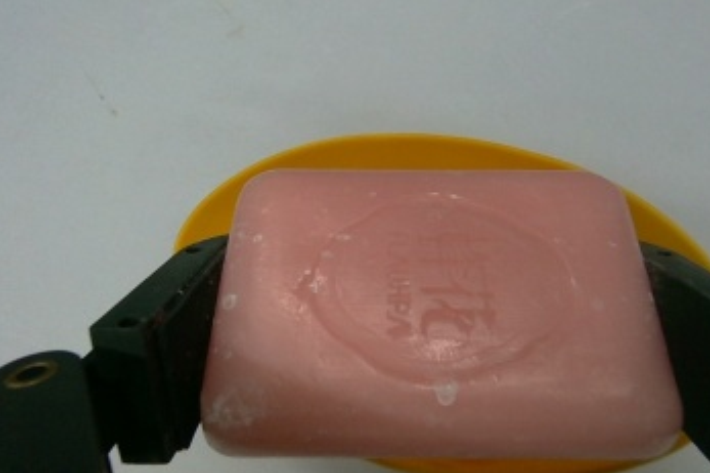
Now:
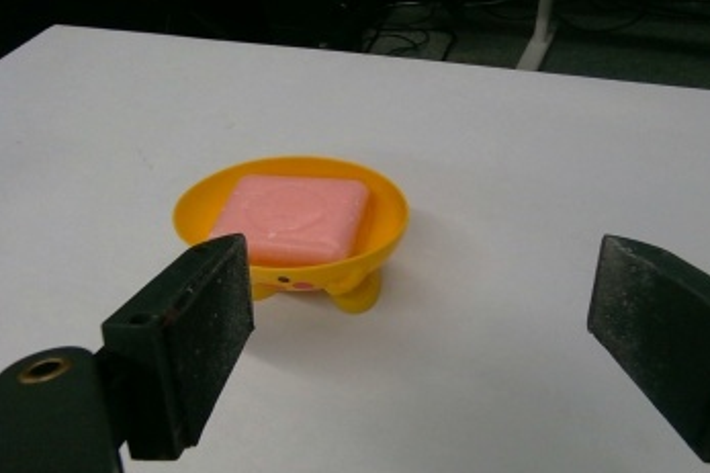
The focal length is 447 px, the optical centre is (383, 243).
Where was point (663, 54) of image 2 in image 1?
out of view
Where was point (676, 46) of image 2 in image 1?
out of view
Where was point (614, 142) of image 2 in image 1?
out of view
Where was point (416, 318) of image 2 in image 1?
hidden
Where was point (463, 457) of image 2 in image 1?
out of view
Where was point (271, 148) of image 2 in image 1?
[316, 77]
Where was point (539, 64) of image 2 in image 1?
out of view
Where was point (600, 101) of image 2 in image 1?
out of view
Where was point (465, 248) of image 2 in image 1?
out of view
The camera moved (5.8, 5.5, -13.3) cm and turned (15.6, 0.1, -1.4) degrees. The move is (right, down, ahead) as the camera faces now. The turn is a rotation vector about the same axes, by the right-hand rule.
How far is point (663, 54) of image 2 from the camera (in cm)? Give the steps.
Same point in image 1: out of view, so can't triangulate
Estimated depth ~ 139.8 cm
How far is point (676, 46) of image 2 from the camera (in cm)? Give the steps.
Same point in image 1: out of view, so can't triangulate
Estimated depth ~ 141.5 cm
